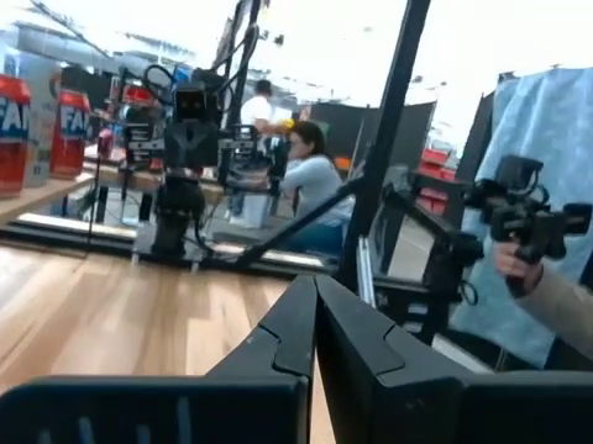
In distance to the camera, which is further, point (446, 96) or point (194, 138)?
point (446, 96)

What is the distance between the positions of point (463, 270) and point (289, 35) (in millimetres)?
4280

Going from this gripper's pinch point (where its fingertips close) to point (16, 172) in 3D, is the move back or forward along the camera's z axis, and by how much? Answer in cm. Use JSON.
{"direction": "forward", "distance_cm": 29.1}

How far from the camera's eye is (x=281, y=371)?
58mm

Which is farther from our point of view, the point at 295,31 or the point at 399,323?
the point at 295,31

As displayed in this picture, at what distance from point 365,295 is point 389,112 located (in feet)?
1.157

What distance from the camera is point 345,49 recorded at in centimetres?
477.3

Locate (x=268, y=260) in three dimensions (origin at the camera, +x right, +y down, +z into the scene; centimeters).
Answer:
(-5.8, 8.2, 83.5)

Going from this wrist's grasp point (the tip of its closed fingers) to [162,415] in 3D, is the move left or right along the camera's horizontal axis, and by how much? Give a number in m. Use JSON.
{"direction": "left", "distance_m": 0.017}

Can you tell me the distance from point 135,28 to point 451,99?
3.627 metres

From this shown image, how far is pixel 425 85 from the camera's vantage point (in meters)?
4.845

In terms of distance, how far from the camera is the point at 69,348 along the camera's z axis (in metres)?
0.423

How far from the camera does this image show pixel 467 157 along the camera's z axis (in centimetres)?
300.3

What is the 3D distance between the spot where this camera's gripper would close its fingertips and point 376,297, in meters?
0.769

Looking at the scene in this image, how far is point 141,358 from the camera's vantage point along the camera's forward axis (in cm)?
44.0

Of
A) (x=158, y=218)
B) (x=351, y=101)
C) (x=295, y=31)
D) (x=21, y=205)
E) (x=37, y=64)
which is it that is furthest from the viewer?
(x=351, y=101)

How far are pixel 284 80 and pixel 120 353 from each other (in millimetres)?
4626

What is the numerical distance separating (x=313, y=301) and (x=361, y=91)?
5181 mm

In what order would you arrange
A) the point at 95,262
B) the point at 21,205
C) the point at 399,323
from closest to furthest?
the point at 21,205 → the point at 95,262 → the point at 399,323

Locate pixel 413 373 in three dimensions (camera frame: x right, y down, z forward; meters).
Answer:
(0.017, 0.022, 0.058)

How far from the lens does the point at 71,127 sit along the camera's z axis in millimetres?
537

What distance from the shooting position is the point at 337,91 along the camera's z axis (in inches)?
192.28

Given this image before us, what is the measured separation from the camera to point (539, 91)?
2.257 metres

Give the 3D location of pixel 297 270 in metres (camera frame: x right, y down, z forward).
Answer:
(0.001, 0.101, 0.828)

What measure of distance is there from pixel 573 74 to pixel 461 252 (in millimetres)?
1779

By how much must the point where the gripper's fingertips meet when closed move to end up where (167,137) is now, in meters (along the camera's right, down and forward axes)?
(-0.178, -0.133, 0.419)

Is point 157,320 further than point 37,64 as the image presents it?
Yes
